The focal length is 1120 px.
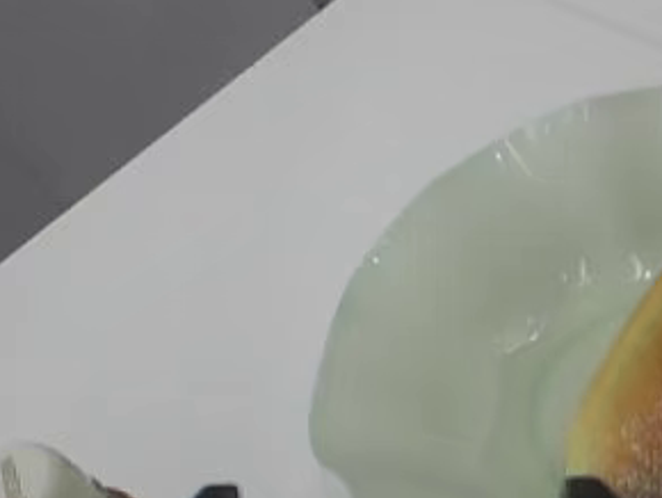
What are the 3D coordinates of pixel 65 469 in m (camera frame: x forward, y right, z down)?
(0.266, -0.062, 0.052)

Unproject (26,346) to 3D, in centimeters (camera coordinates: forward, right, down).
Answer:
(61.1, -16.2, 5.2)

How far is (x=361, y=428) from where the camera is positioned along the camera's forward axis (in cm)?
39.2

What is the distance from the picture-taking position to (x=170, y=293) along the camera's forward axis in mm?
580

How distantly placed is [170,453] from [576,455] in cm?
21.6

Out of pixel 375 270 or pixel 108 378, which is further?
pixel 108 378

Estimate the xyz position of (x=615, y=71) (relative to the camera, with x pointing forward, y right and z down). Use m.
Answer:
(0.527, 0.135, -0.084)

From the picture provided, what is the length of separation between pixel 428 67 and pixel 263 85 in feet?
0.386

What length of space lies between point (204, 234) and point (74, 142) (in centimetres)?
71.6

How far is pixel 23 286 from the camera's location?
2.146 ft

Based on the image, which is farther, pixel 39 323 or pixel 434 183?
pixel 39 323

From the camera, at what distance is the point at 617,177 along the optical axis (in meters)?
0.427

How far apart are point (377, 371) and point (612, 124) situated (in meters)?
0.131

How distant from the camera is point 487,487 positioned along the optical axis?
15.46 inches

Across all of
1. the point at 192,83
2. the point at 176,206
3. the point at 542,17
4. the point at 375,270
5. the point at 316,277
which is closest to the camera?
the point at 375,270

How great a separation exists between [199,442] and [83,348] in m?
0.119

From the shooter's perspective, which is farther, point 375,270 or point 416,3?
point 416,3

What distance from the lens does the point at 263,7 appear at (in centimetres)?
128.6

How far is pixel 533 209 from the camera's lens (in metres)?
0.438

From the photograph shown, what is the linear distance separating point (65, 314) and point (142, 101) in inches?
27.71

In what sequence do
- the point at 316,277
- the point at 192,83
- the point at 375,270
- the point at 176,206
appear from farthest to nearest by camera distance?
the point at 192,83, the point at 176,206, the point at 316,277, the point at 375,270

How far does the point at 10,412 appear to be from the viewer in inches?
22.75

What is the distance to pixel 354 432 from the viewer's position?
38.9 cm
